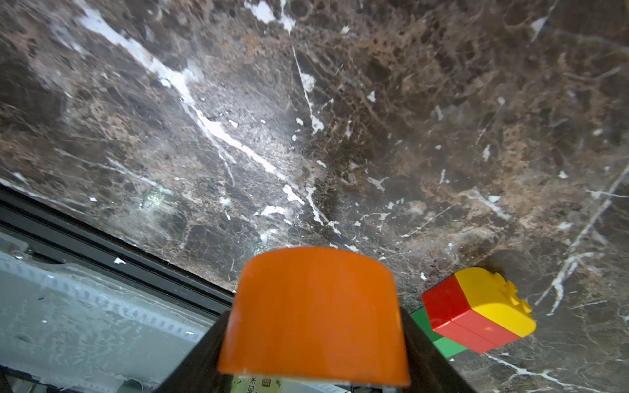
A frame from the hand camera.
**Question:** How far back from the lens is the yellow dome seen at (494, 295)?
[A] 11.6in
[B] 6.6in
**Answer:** [B] 6.6in

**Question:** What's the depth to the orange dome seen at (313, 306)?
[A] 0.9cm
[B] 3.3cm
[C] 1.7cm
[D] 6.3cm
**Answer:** [D] 6.3cm

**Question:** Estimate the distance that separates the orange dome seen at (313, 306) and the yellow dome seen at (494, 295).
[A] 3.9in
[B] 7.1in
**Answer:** [B] 7.1in

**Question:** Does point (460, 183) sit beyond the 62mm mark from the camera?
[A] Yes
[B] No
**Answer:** [A] Yes

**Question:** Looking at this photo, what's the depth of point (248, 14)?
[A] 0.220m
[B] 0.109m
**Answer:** [B] 0.109m

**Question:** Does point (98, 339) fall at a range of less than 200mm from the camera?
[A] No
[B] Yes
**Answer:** [A] No

